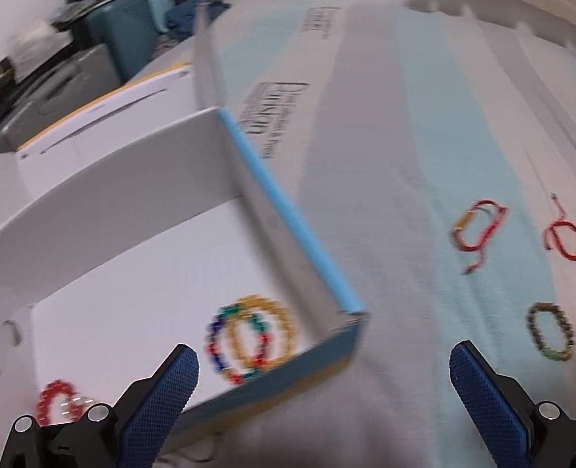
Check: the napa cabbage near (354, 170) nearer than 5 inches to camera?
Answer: not found
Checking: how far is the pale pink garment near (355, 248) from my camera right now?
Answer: not found
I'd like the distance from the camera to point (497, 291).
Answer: 10 inches
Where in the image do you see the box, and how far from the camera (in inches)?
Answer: (132, 280), 12 inches
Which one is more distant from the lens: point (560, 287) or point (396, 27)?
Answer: point (396, 27)
